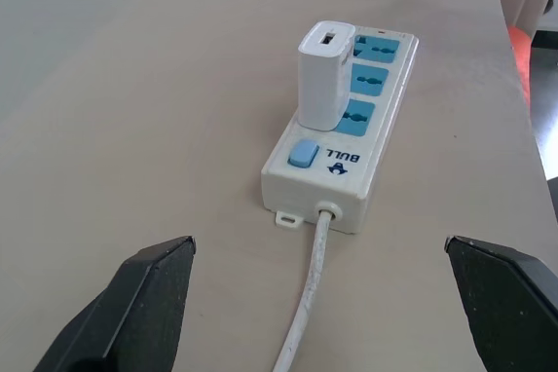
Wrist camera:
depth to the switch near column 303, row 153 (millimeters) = 198
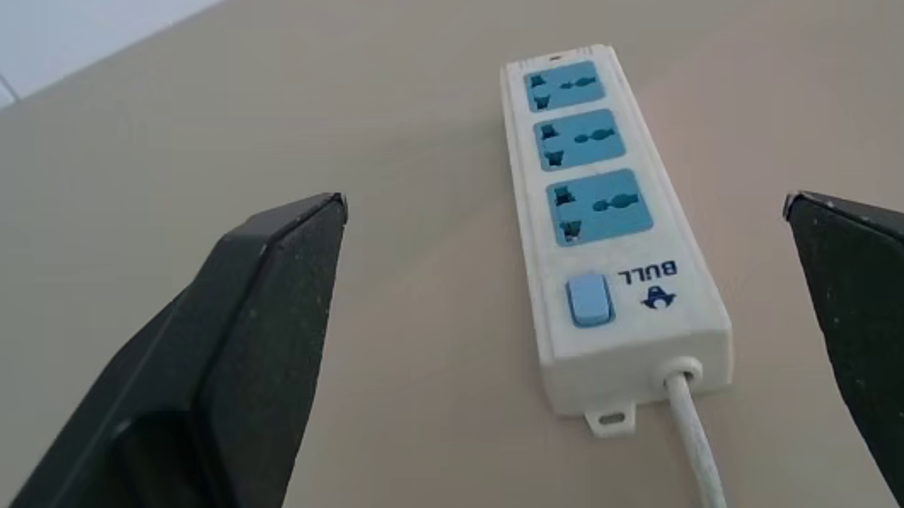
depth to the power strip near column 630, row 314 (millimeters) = 193
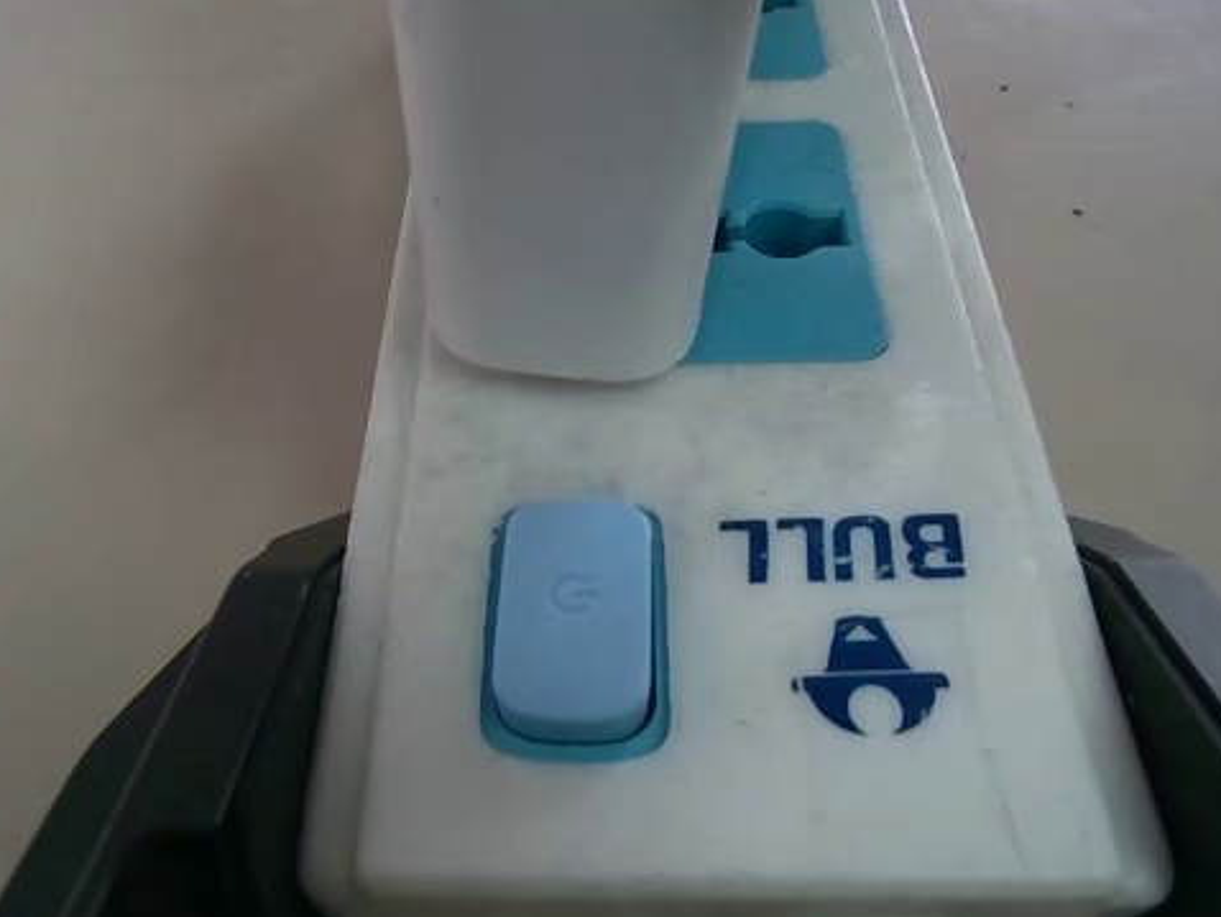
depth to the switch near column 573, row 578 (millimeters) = 74
